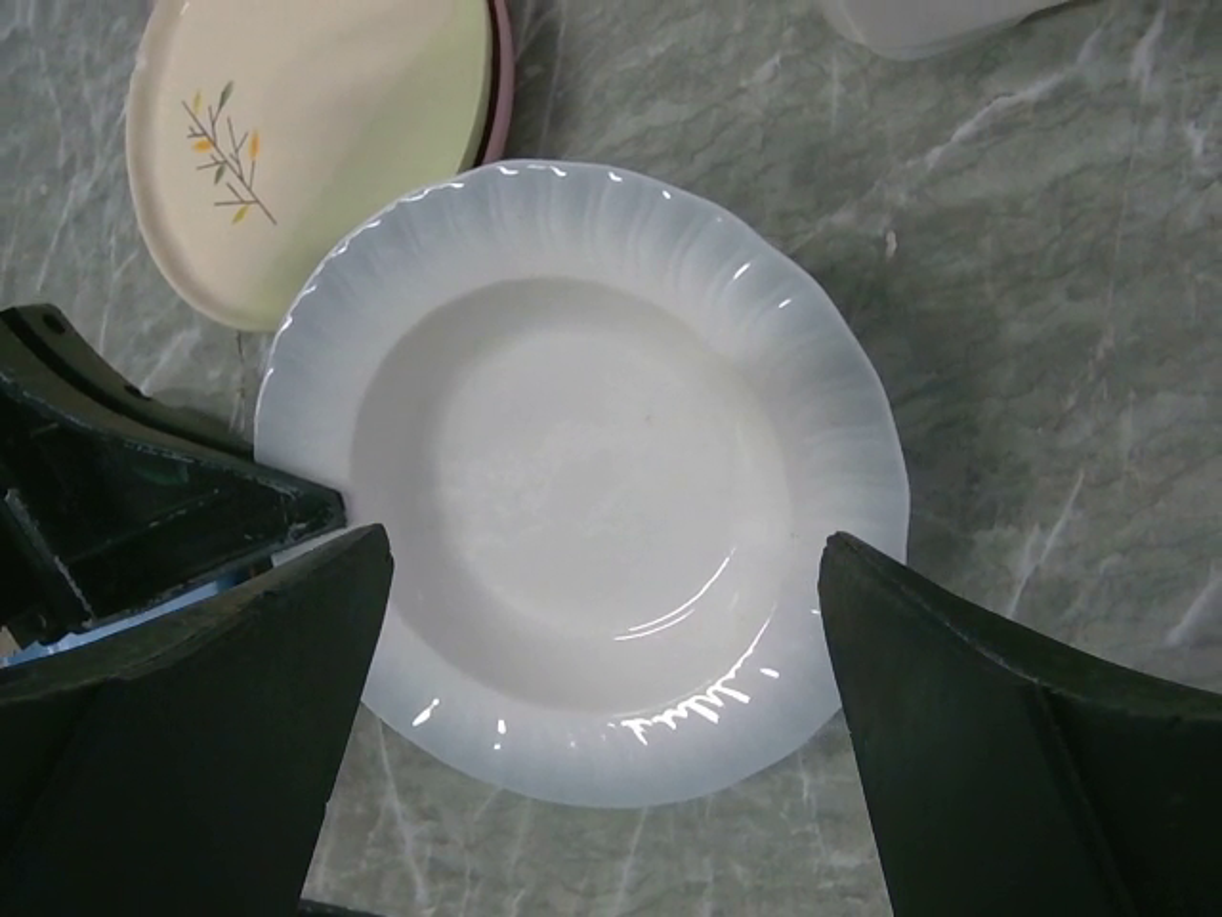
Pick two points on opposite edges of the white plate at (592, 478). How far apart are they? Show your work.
Physical size ≈ 20.4 cm
Edges: (464, 174), (726, 785)
Apparent size = √((726 − 464)² + (785 − 174)²) = 665 px
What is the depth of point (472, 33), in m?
0.295
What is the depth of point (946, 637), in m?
0.090
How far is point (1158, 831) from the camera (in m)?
0.056
